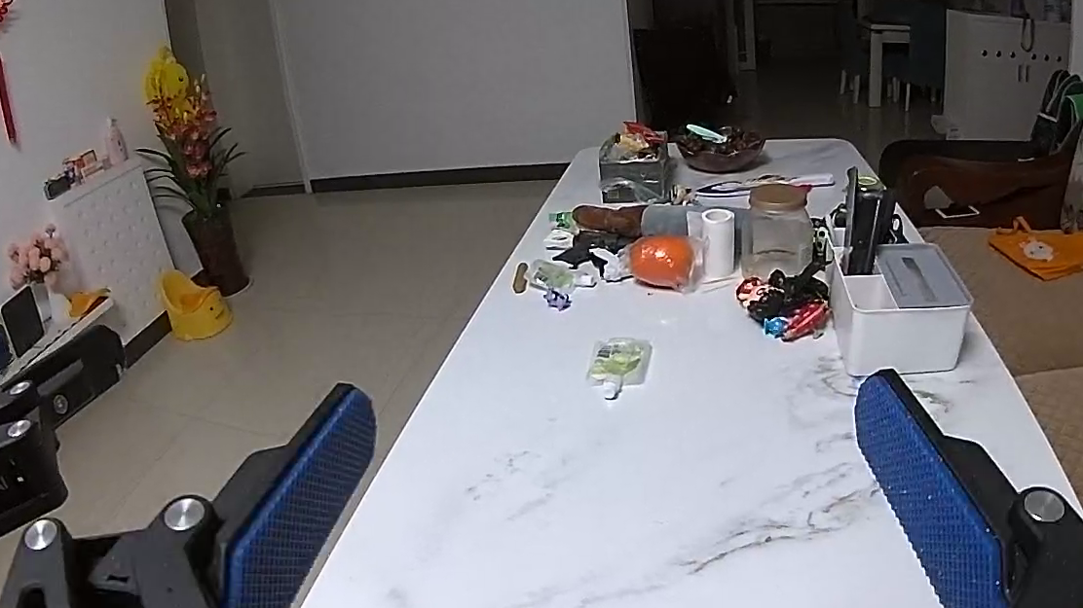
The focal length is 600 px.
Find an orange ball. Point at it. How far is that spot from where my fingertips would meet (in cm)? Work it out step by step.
Where the fingertips would meet: pixel (621, 383), depth ≈ 12.9 cm
Orange ball: pixel (660, 258), depth ≈ 94.7 cm
Ahead = object depth − fingertip depth = 94.7 − 12.9 = 81.8 cm
Right of the fingertips ≈ 6.9 cm
Down from the fingertips ≈ 2.6 cm
Total distance = √(ahead² + right² + down²) = √(81.8² + 6.9² + 2.6²) = 82.1 cm
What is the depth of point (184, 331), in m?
2.23
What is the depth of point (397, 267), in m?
2.76
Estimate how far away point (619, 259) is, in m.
1.02
